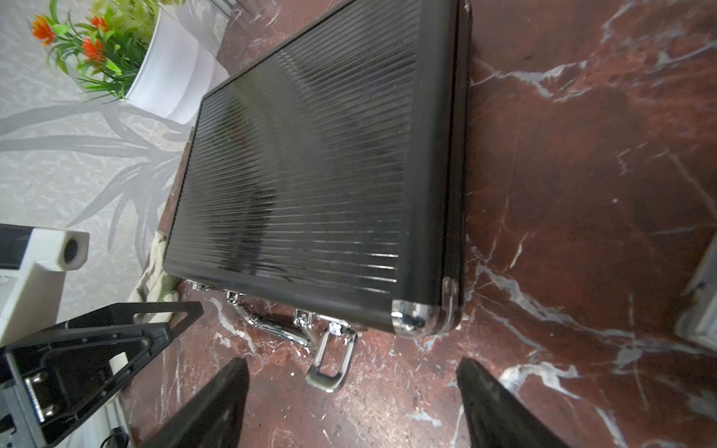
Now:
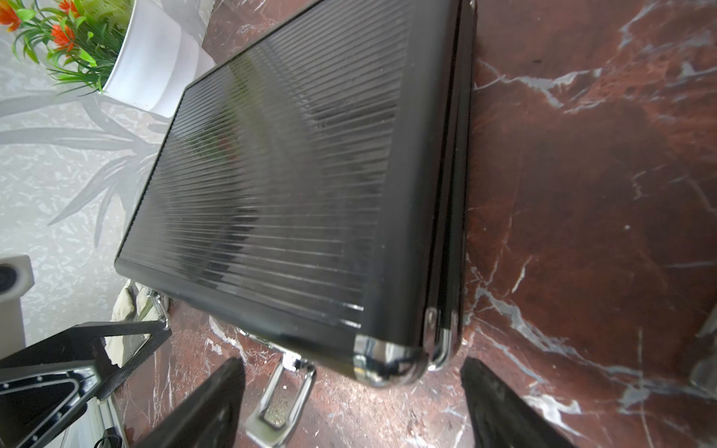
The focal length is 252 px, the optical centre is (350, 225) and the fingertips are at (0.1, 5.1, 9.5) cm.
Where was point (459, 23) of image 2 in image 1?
[458, 22]
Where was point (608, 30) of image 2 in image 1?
[591, 27]
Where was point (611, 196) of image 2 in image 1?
[598, 173]
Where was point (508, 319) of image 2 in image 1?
[507, 293]
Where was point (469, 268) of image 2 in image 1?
[470, 248]
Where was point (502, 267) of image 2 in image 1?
[500, 245]
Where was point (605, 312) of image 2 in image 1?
[597, 280]
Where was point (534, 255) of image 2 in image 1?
[529, 232]
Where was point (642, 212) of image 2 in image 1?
[627, 186]
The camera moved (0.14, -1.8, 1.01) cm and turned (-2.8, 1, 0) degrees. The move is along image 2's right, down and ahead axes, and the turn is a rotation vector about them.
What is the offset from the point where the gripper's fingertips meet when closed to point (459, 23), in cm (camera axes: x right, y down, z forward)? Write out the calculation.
Match in image 1: (458, 22)
Lens distortion: small, but non-square pixels can throw off triangulation
Depth ≈ 12.7 cm
Right of the camera ≈ 5.5 cm
Down from the camera ≈ -9.5 cm
Offset = (right, down, depth) − fingertips = (5.5, -9.5, 12.7) − (0.1, 5.1, 9.5) = (5.4, -14.6, 3.2) cm
Between the fingers? no
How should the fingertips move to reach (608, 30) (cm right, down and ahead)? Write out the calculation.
Match in image 1: (591, 27)
Lens distortion: small, but non-square pixels can throw off triangulation
Depth ≈ 13.1 cm
Right of the camera ≈ 13.5 cm
Down from the camera ≈ -9.5 cm
Offset = (right, down, depth) − fingertips = (13.5, -9.5, 13.1) − (0.1, 5.1, 9.5) = (13.4, -14.6, 3.6) cm
Between the fingers? no
